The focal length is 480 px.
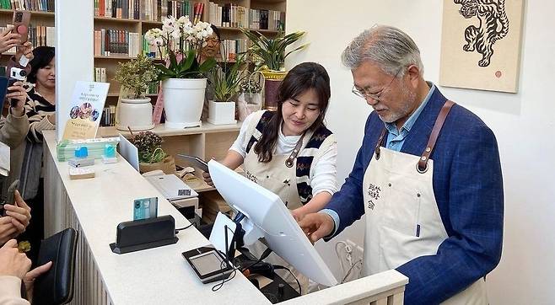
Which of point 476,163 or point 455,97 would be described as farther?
point 455,97

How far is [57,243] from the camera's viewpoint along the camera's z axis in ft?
4.29

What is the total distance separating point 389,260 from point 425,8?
4.31ft

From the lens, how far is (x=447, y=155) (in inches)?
50.4

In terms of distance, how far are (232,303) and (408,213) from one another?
25.8 inches

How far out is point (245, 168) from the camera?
2195 mm

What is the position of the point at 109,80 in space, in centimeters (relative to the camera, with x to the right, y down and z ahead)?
(-176, -76, 501)

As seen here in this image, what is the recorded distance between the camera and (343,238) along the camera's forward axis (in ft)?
9.50

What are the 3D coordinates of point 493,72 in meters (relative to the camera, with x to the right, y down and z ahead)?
(0.86, -0.32, 1.90)

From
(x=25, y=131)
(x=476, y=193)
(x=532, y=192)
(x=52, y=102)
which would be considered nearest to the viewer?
(x=476, y=193)

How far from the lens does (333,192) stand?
181cm

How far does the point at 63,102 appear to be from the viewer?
2.23 meters

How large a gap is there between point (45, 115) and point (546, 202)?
8.53 feet

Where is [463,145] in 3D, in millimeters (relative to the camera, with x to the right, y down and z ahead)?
(487, -19, 1252)

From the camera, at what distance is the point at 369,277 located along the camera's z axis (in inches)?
39.9

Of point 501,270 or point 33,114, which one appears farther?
point 33,114

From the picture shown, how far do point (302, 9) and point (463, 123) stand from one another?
2017 mm

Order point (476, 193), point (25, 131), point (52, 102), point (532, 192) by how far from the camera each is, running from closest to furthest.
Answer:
point (476, 193) → point (532, 192) → point (25, 131) → point (52, 102)

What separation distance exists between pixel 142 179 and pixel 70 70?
2.63 ft

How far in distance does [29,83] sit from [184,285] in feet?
8.17

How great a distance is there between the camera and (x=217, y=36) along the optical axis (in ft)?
11.3

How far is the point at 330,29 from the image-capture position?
2.86 m

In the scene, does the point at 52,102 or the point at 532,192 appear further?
the point at 52,102
